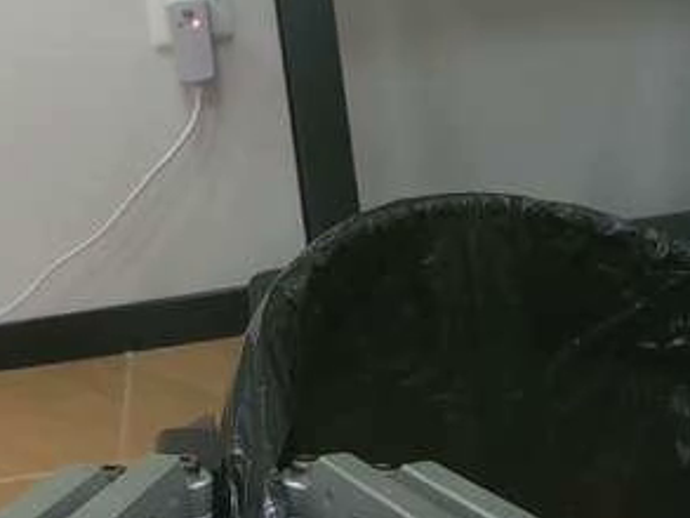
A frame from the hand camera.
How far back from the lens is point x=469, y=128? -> 107.5 centimeters
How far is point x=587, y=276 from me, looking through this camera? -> 29.2 centimeters
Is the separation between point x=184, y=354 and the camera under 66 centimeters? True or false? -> false
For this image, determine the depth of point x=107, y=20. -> 96.0 centimeters
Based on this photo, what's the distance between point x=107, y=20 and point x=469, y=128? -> 42.1 centimeters
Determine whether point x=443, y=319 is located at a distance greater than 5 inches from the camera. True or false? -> true
